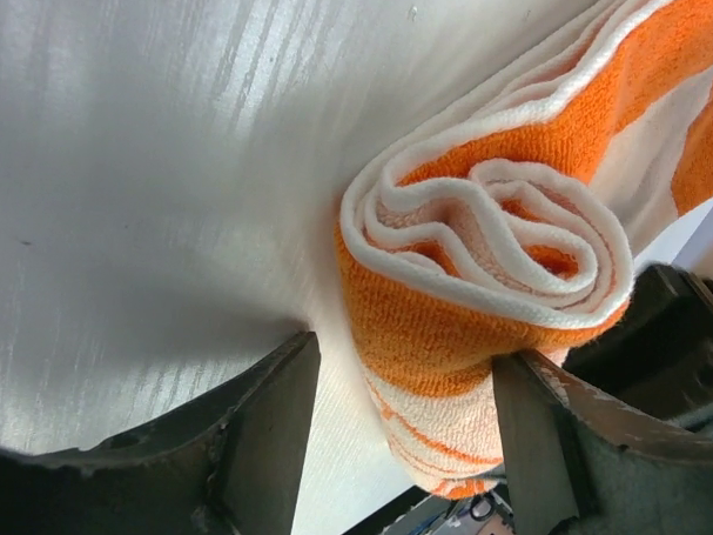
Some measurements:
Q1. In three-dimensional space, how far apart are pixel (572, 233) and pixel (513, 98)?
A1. 3.8 cm.

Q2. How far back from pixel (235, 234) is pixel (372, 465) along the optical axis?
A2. 15.7 cm.

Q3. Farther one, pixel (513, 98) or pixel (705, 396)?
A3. Pixel (705, 396).

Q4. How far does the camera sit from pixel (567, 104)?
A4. 12.6 cm.

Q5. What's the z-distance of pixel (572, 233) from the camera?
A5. 12.0 cm.

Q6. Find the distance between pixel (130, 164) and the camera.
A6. 8.7 cm.

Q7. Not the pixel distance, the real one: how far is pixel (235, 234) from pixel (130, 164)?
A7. 2.8 cm.

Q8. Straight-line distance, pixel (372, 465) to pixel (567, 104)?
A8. 20.9 cm.

